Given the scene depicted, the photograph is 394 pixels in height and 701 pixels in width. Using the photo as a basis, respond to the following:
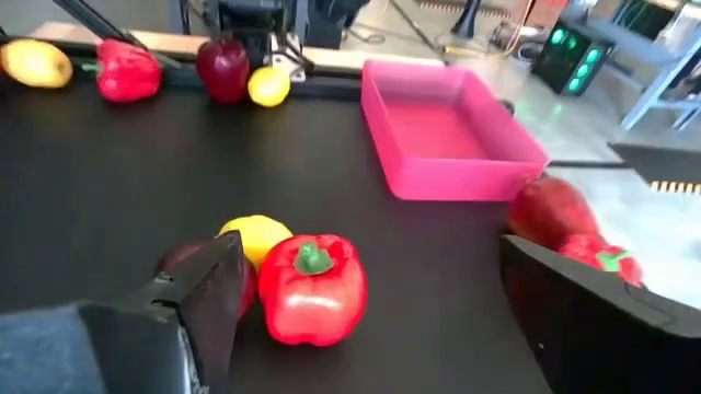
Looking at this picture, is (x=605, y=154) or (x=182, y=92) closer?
(x=182, y=92)

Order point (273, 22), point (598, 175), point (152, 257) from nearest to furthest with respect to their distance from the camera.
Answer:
point (152, 257)
point (273, 22)
point (598, 175)

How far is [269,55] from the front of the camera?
539 millimetres

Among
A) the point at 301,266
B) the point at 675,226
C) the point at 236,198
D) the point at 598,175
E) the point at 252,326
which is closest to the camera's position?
the point at 301,266

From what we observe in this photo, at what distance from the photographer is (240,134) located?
46.6cm

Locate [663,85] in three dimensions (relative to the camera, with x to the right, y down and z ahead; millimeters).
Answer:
(2337, -831, 2642)

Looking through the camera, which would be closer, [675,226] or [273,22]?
[273,22]

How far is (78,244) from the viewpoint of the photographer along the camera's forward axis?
30.6cm

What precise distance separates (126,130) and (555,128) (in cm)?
280.2

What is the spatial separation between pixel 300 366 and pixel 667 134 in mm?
3689

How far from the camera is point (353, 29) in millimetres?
3383

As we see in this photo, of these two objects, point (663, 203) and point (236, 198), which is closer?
point (236, 198)

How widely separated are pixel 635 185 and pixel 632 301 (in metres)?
2.681

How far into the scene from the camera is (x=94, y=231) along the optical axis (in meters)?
0.318

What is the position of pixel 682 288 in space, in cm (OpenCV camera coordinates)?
(145.9, 40.0, 155.3)

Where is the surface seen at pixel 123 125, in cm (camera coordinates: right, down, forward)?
(-28.0, -8.9, 43.8)

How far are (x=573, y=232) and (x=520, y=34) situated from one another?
3.970 meters

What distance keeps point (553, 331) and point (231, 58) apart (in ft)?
1.597

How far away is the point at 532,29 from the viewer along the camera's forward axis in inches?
146.38

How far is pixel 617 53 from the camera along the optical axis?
3.178 meters

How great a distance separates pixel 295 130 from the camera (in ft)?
1.626

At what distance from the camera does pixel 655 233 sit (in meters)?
1.822

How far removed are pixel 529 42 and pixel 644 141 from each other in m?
1.472
